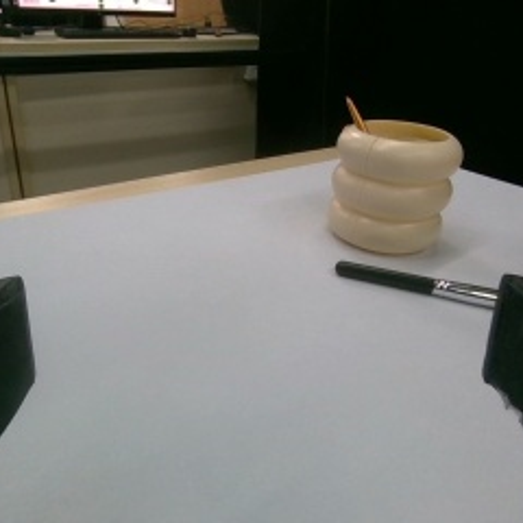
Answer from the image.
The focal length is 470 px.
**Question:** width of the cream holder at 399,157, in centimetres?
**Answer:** Maybe 9.9 centimetres.

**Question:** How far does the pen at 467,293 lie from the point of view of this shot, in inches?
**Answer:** Maybe 13.8 inches.

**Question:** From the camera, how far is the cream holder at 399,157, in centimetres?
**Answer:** 37.0 centimetres, roughly.

